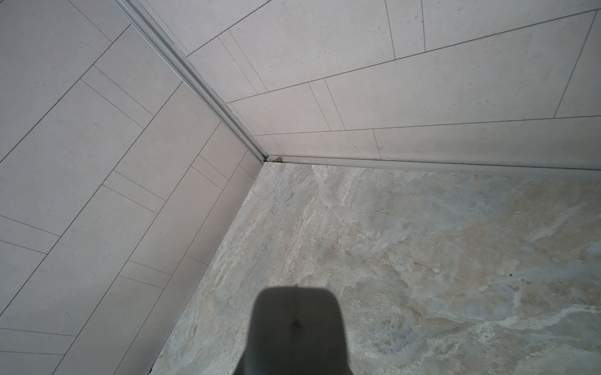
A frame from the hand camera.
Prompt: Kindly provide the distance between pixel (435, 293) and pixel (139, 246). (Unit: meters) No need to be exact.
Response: 0.64 meters

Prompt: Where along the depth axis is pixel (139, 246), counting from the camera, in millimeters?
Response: 517 millimeters

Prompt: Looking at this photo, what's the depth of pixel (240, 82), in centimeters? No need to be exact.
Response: 51 centimeters

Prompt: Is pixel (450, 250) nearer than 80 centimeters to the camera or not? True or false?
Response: true

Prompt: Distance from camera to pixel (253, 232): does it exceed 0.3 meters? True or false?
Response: true

